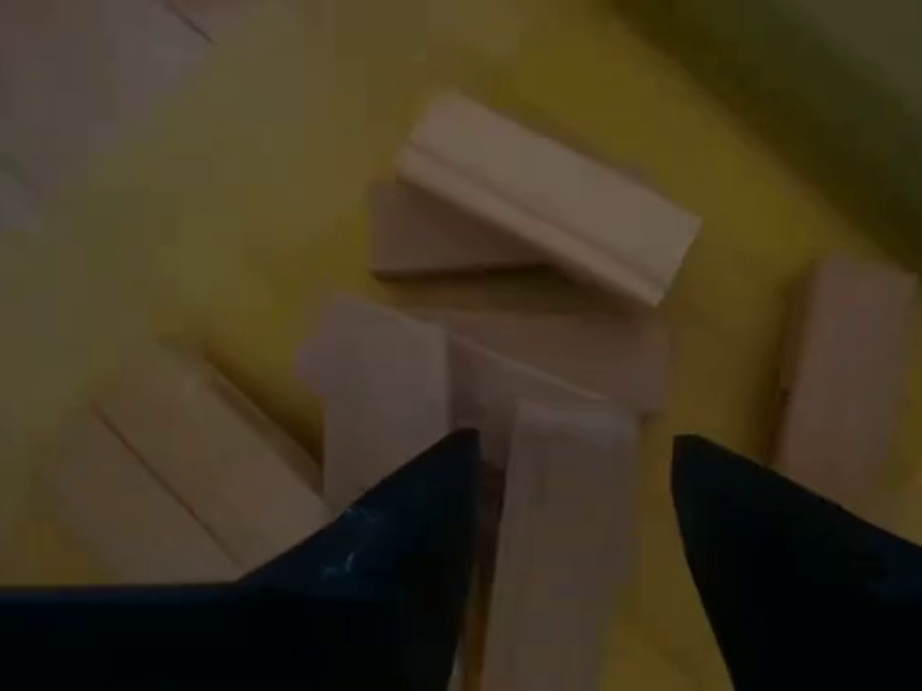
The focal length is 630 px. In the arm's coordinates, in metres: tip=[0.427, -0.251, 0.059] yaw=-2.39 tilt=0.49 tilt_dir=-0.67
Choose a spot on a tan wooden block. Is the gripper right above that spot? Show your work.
Tan wooden block: pixel (561, 519)
Going straight down, the gripper lands at: (581, 447)
Offset right in the image ~ -0.004 m
Offset up in the image ~ -0.016 m
Image right, in the arm's axes = (cos(yaw), sin(yaw)) = (cos(-2.39), sin(-2.39)) = (-0.731, -0.683)
Image up, in the arm's axes = (-sin(yaw), cos(yaw)) = (0.683, -0.731)
Move = offset right * image right + offset up * image up = -0.004 * (-0.731, -0.683) + (-0.016) * (0.683, -0.731) = (-0.008, 0.014) m
Goal = tip + move = (0.427, -0.251) + (-0.008, 0.014) = (0.419, -0.237) m
Distance to move = sqrt((-0.008)**2 + 0.014**2) = 0.016 m
Lined up (within 0.02 m)? 0.016 < 0.02, so yes
